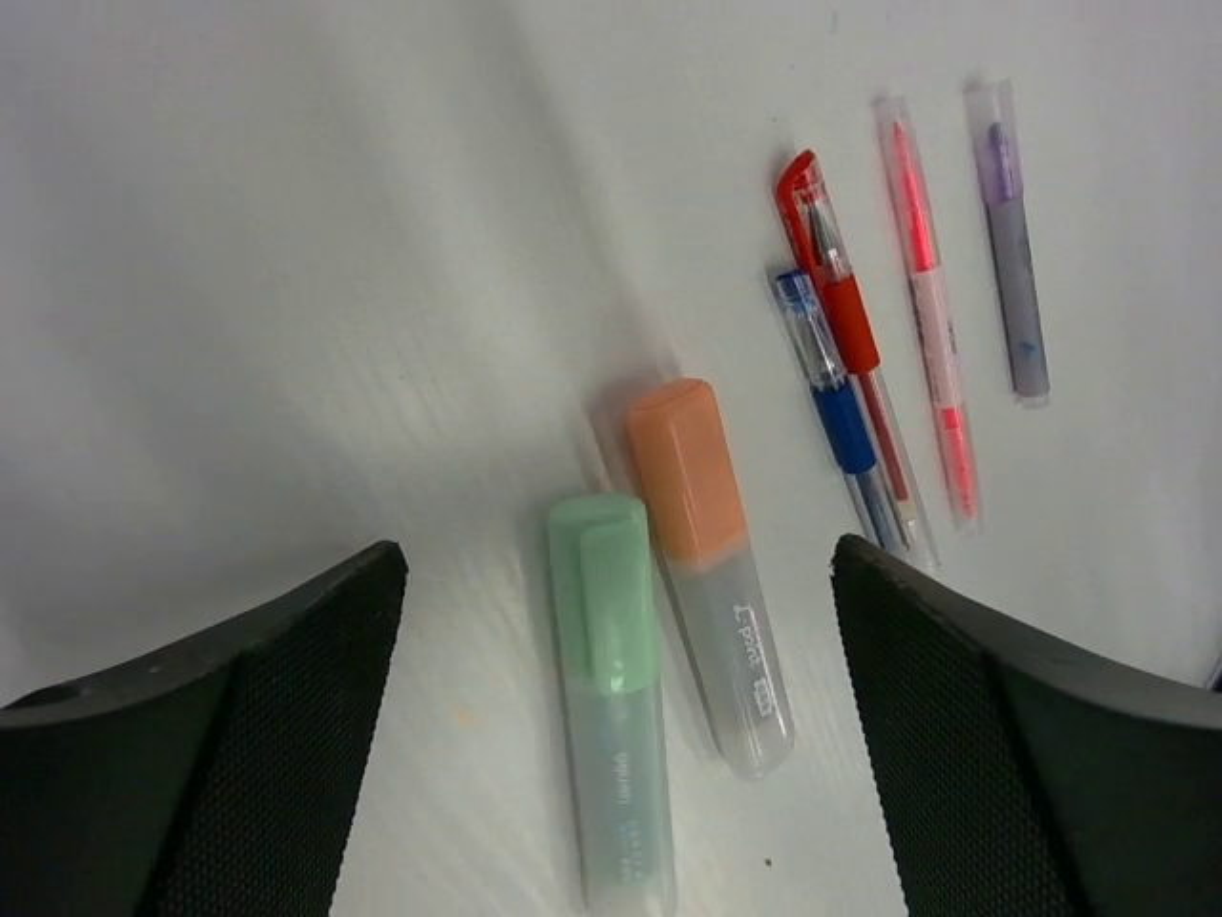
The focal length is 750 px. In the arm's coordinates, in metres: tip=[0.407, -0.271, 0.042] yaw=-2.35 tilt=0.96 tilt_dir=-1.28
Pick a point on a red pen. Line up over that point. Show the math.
Red pen: pixel (804, 201)
Going straight down, the gripper lands at: (541, 534)
Offset right in the picture ≈ 0.079 m
Offset up in the picture ≈ 0.085 m
Picture right, in the arm's axes = (cos(yaw), sin(yaw)) = (cos(-2.35), sin(-2.35)) = (-0.703, -0.711)
Picture up, in the arm's axes = (-sin(yaw), cos(yaw)) = (0.711, -0.703)
Move = offset right × picture right + offset up × picture up = 0.079 × (-0.703, -0.711) + 0.085 × (0.711, -0.703) = (0.005, -0.116) m
New position = tip + move = (0.407, -0.271) + (0.005, -0.116) = (0.412, -0.387) m
Length of the move = √(0.005² + (-0.116)²) = 0.116 m
Lined up before moving (within 0.02 m)? 0.116 ≥ 0.02, so no
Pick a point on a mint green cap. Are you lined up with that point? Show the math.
Mint green cap: pixel (600, 530)
Going straight down, the gripper lands at: (541, 534)
Offset right in the picture ≈ 0.013 m
Offset up in the picture ≈ 0.001 m
Picture right, in the arm's axes = (cos(yaw), sin(yaw)) = (cos(-2.35), sin(-2.35)) = (-0.703, -0.711)
Picture up, in the arm's axes = (-sin(yaw), cos(yaw)) = (0.711, -0.703)
Move = offset right × picture right + offset up × picture up = 0.013 × (-0.703, -0.711) + 0.001 × (0.711, -0.703) = (-0.008, -0.010) m
New position = tip + move = (0.407, -0.271) + (-0.008, -0.010) = (0.399, -0.281) m
Length of the move = √((-0.008)² + (-0.010)²) = 0.013 m
Lined up (within 0.02 m)? 0.013 < 0.02, so yes
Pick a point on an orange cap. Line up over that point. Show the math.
Orange cap: pixel (676, 434)
Going straight down, the gripper lands at: (541, 534)
Offset right in the picture ≈ 0.029 m
Offset up in the picture ≈ 0.023 m
Picture right, in the arm's axes = (cos(yaw), sin(yaw)) = (cos(-2.35), sin(-2.35)) = (-0.703, -0.711)
Picture up, in the arm's axes = (-sin(yaw), cos(yaw)) = (0.711, -0.703)
Move = offset right × picture right + offset up × picture up = 0.029 × (-0.703, -0.711) + 0.023 × (0.711, -0.703) = (-0.004, -0.037) m
New position = tip + move = (0.407, -0.271) + (-0.004, -0.037) = (0.403, -0.308) m
Length of the move = √((-0.004)² + (-0.037)²) = 0.037 m
Lined up before moving (within 0.02 m)? 0.037 ≥ 0.02, so no
